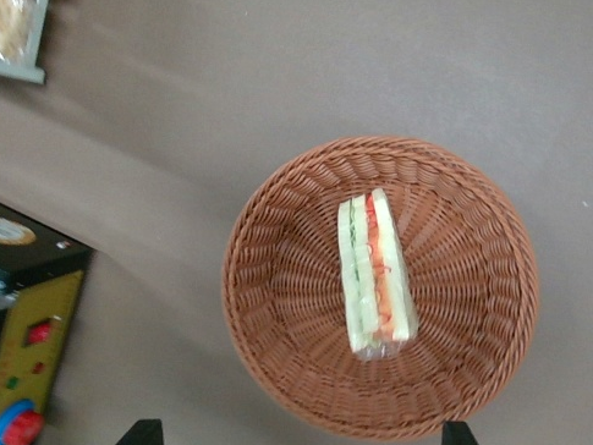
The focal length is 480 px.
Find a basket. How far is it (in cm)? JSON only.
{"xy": [465, 241], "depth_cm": 45.5}
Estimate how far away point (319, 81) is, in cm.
45.3
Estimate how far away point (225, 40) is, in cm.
45.6
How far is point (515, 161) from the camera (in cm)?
44.5
